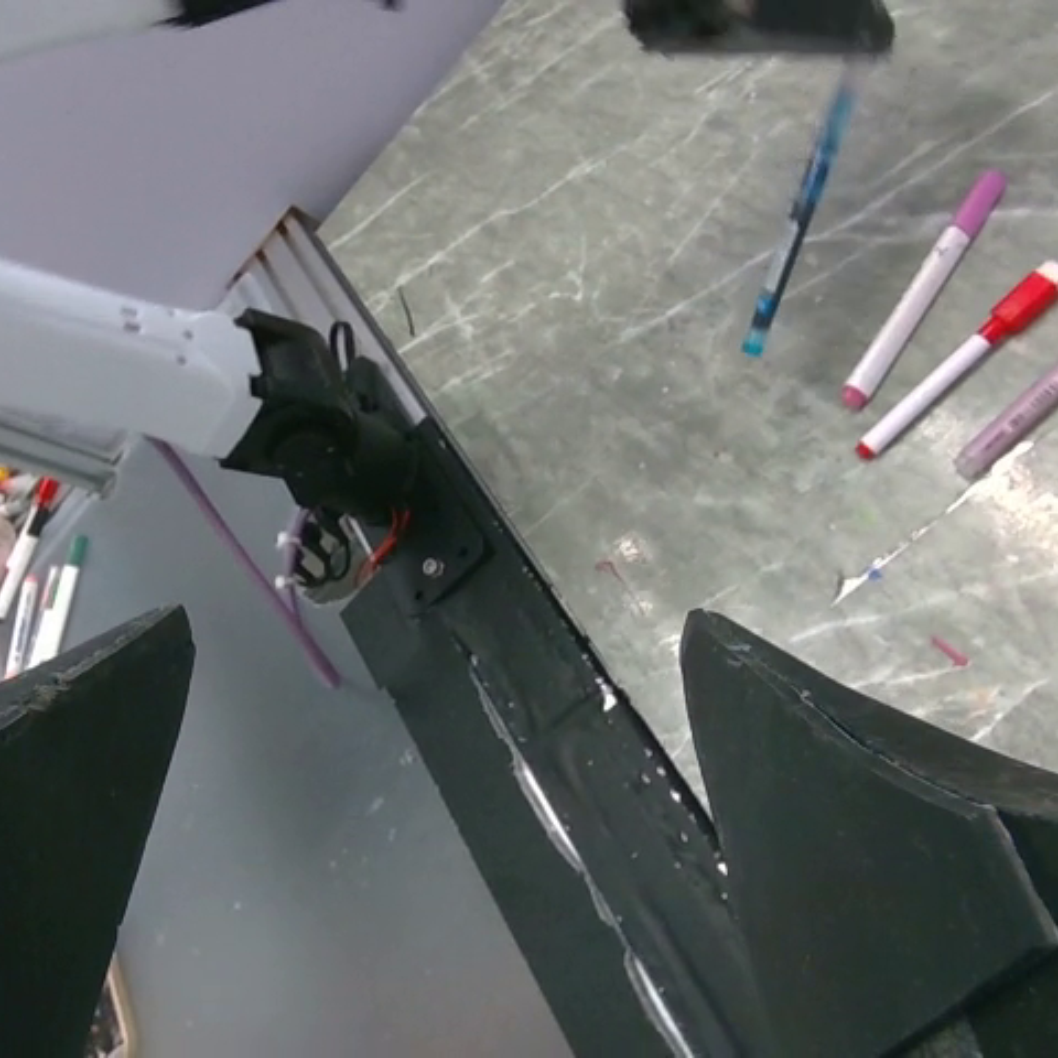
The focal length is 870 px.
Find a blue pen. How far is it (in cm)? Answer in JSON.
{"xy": [757, 329], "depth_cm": 45.0}
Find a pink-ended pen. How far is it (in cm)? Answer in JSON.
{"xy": [942, 258], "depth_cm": 40.1}
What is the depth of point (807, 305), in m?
0.443
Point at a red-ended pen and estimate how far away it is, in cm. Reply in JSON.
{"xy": [1026, 303], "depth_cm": 37.1}
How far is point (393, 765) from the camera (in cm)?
52.2
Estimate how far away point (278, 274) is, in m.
0.729
